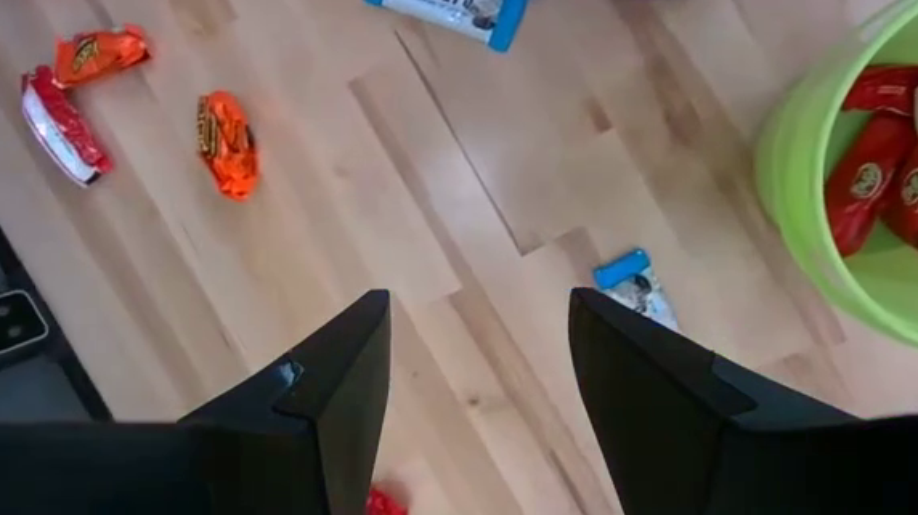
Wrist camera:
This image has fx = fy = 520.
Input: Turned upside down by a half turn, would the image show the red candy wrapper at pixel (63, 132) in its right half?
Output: Yes.
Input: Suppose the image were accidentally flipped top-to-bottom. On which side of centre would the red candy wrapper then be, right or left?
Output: Left.
